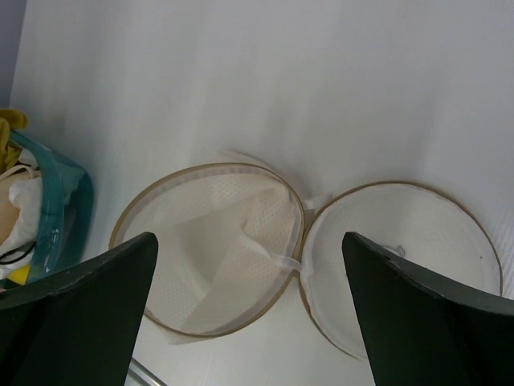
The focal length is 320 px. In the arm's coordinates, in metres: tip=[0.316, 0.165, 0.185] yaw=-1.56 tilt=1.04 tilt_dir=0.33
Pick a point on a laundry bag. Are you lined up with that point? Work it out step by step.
Laundry bag: pixel (227, 220)
Spot straight below the gripper: (335, 230)
Error right in the picture ≈ -0.120 m
Error up in the picture ≈ 0.008 m
Picture right, in the arm's axes = (cos(yaw), sin(yaw)) = (cos(-1.56), sin(-1.56)) = (0.011, -1.000)
Picture up, in the arm's axes = (-sin(yaw), cos(yaw)) = (1.000, 0.011)
Move = error right × picture right + error up × picture up = -0.120 × (0.011, -1.000) + 0.008 × (1.000, 0.011) = (0.007, 0.120) m
Goal = tip + move = (0.316, 0.165) + (0.007, 0.120) = (0.323, 0.285) m
Distance to move = √(0.007² + 0.120²) = 0.120 m
Lined up (within 0.02 m)? 0.120 ≥ 0.02, so no
